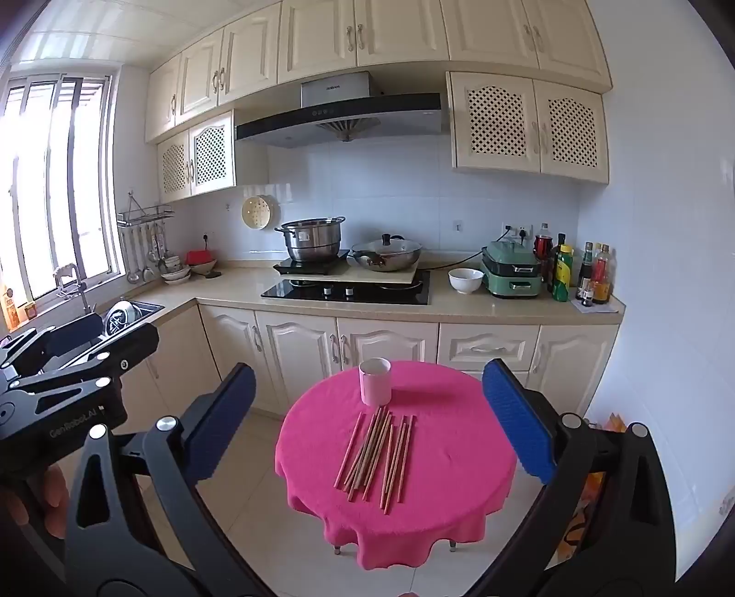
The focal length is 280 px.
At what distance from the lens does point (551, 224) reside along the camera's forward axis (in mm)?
1308

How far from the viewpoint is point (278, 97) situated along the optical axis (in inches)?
44.76

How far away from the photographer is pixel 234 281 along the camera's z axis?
1.537 m

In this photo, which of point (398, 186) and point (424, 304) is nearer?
point (424, 304)

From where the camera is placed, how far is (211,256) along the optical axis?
1801 millimetres

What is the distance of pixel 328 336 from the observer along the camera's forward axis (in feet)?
3.838

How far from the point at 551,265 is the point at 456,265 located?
0.525m

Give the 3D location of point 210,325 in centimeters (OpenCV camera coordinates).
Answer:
(-86.0, 23.4, 134.3)

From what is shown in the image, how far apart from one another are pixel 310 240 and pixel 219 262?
106.7 cm

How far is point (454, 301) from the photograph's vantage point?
3.639 ft

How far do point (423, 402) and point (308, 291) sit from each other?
792 mm

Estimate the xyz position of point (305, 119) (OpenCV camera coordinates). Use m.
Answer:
(-0.257, -0.646, 0.969)

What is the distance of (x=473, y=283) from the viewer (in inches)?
44.47

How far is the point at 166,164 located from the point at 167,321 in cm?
108.6

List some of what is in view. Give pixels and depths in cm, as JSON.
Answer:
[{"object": "upright pink cup", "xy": [375, 381], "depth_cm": 66.5}]

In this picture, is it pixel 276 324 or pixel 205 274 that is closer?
pixel 276 324

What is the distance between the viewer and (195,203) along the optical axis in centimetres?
180.4

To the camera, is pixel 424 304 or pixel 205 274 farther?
pixel 205 274
